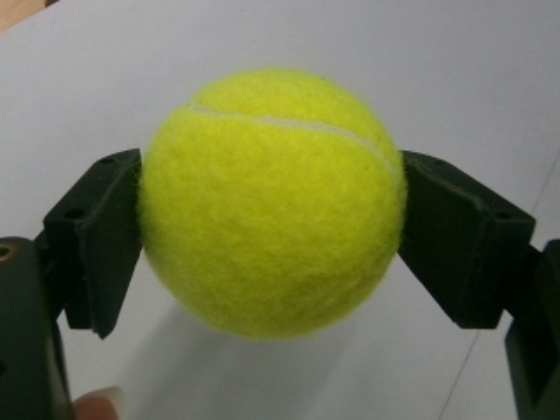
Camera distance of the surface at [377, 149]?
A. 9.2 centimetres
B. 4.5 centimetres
A
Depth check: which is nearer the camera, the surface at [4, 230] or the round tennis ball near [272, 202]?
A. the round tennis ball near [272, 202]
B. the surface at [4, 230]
A
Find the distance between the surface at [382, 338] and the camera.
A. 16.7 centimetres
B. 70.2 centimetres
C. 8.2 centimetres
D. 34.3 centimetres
A
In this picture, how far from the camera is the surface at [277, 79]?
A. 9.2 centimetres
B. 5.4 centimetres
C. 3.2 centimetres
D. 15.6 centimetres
A
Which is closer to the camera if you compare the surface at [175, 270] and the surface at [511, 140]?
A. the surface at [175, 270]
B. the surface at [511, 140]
A
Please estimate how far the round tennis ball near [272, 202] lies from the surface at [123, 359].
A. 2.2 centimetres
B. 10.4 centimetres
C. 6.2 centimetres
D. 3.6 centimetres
B
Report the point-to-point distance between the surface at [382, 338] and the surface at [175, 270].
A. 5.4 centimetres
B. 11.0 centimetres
B
